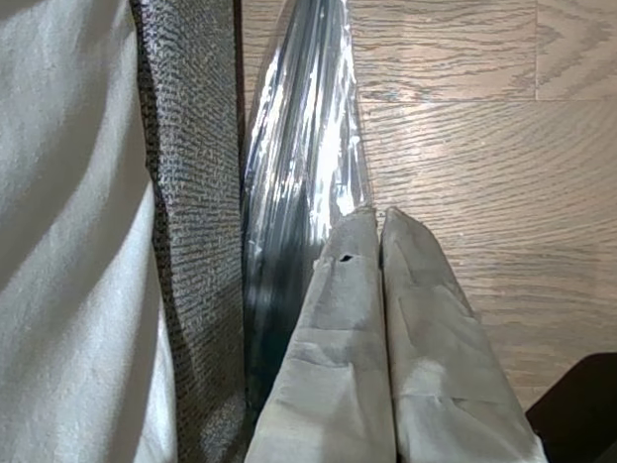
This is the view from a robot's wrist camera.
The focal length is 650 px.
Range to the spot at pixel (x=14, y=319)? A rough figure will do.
0.17 m
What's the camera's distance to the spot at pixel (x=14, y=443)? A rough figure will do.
0.17 m
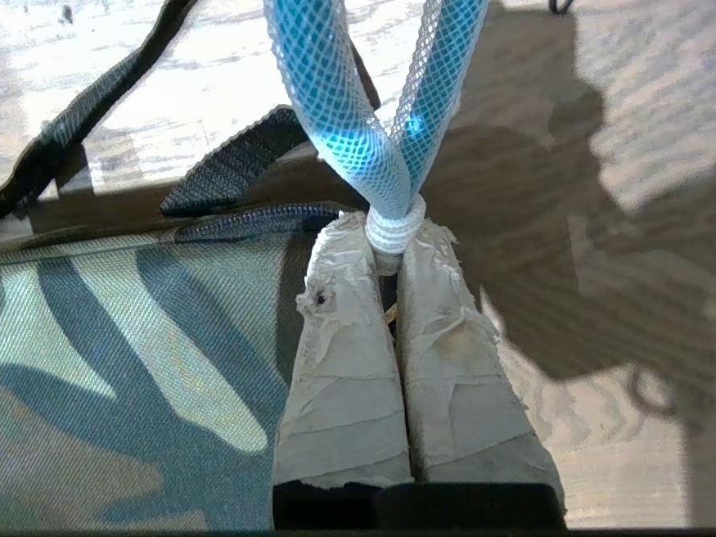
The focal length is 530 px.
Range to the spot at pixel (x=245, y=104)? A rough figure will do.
0.31 m
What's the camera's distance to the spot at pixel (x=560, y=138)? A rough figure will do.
0.30 m
